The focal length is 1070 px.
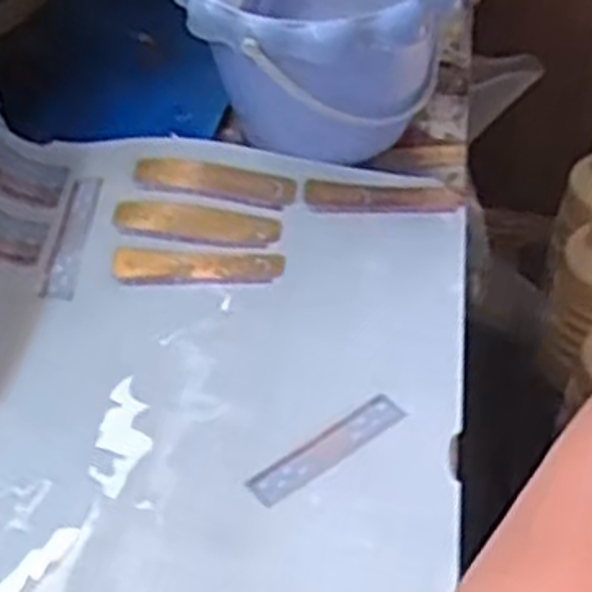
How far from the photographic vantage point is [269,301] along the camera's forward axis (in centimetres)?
57.6

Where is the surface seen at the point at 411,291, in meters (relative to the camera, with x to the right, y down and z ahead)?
(0.062, -0.002, 0.578)

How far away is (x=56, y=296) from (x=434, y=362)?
206mm

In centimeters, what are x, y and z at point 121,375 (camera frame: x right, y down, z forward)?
(-9.0, 4.1, 55.3)

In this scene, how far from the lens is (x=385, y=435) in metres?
0.50

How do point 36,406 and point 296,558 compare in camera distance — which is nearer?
point 296,558

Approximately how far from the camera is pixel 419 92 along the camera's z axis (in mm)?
608

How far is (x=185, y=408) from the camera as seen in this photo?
0.53m

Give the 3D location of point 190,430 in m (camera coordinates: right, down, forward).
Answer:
(-0.052, 0.067, 0.522)

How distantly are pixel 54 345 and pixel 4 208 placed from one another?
0.10 m

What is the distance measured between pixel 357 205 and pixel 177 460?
19.9cm

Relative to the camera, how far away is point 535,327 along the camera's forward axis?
1101 millimetres

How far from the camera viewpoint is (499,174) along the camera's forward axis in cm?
166.1

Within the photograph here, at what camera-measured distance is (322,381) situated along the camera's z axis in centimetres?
53.5

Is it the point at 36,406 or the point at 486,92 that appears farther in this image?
the point at 486,92

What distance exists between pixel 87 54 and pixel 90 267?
0.18 m

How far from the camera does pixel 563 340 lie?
43.61 inches

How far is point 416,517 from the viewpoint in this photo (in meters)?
0.47

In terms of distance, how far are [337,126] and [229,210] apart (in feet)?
0.25

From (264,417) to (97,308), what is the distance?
0.396 ft

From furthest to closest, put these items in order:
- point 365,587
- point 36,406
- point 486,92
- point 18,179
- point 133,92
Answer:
point 486,92
point 133,92
point 18,179
point 36,406
point 365,587

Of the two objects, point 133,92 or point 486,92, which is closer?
point 133,92

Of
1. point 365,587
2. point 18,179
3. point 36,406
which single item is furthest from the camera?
point 18,179
